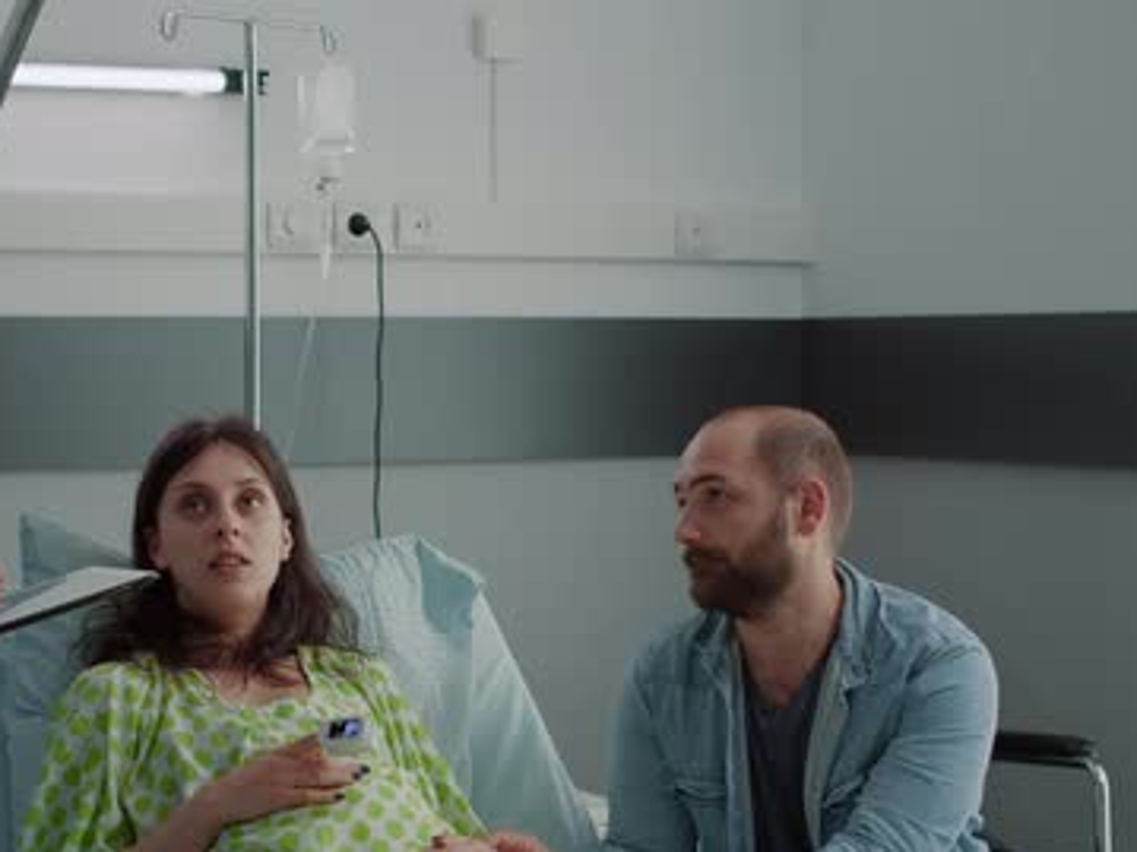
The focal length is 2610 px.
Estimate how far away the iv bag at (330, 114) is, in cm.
381.6
